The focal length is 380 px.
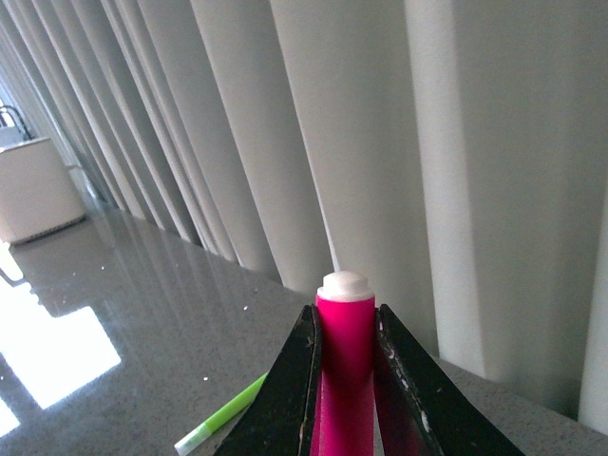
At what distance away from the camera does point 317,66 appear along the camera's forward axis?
34.6cm

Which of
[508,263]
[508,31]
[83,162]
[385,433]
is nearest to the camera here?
[385,433]

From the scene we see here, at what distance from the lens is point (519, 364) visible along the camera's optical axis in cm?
38.6

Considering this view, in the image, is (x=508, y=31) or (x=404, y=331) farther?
(x=508, y=31)

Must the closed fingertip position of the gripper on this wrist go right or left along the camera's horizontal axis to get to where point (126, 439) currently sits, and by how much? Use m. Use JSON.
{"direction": "left", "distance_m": 0.203}

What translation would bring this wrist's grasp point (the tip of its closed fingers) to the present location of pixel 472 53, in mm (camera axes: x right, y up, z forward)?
(104, 142, 149)

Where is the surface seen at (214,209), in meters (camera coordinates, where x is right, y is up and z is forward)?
(-0.159, 0.041, 0.668)

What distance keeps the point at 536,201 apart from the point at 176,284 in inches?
23.69

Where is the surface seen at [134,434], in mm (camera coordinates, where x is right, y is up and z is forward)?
(-188, -223, 414)

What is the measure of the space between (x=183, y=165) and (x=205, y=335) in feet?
0.981

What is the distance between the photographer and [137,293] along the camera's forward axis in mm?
715

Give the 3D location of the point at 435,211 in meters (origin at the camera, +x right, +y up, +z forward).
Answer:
(0.112, 0.018, 0.322)

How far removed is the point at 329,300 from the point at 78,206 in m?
1.293

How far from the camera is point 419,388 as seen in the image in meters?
0.068

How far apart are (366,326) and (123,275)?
81.5 cm

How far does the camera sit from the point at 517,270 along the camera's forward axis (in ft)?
1.095

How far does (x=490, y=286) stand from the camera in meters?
0.337

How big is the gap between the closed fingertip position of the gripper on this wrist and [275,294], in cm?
50.7

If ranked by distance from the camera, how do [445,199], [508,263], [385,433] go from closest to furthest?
[385,433]
[445,199]
[508,263]

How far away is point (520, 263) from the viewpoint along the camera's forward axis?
331mm

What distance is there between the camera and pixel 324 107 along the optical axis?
0.366 m

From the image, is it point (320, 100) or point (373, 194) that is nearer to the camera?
point (320, 100)

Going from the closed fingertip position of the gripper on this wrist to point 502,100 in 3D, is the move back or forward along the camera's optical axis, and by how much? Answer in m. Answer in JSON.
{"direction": "forward", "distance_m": 0.165}

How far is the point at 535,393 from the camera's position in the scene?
0.392m

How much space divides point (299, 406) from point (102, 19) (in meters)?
0.795

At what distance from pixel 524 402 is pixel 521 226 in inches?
6.83
